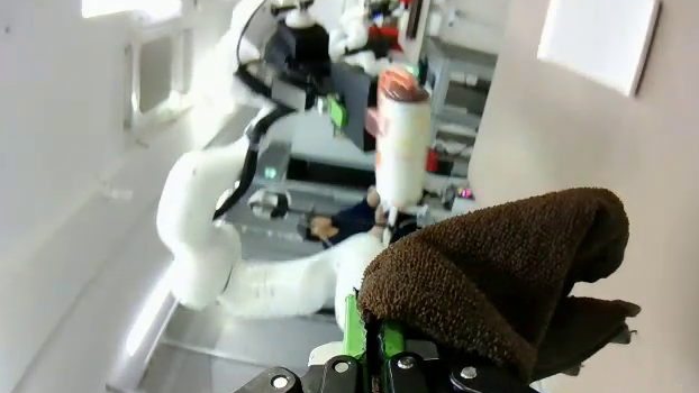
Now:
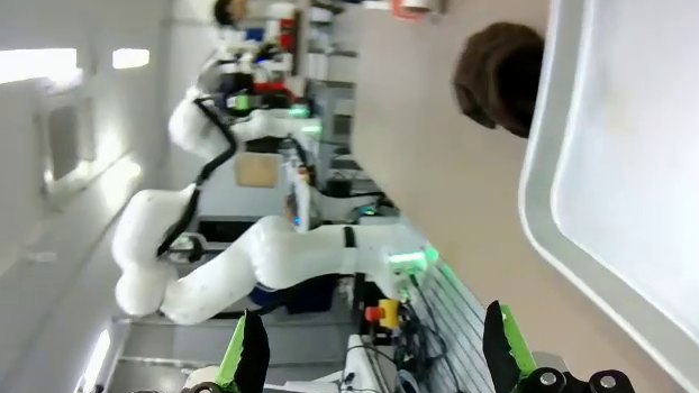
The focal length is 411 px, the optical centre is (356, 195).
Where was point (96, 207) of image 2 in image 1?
[183, 141]
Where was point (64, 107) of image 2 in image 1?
[159, 38]
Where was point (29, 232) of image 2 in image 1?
[109, 165]
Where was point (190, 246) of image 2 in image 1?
[274, 201]
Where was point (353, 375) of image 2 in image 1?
out of view
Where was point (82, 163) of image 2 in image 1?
[173, 95]
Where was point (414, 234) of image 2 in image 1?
hidden
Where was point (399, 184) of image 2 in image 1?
hidden
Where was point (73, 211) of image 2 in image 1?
[159, 143]
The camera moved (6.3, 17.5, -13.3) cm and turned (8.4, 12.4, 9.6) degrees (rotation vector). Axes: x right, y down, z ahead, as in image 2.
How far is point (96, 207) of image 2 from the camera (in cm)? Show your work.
In image 1: (183, 141)
Lens distortion: too large to triangulate
Depth: about 303.4 cm
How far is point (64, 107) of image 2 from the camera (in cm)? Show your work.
In image 1: (159, 38)
Lens distortion: too large to triangulate
Depth: about 240.0 cm
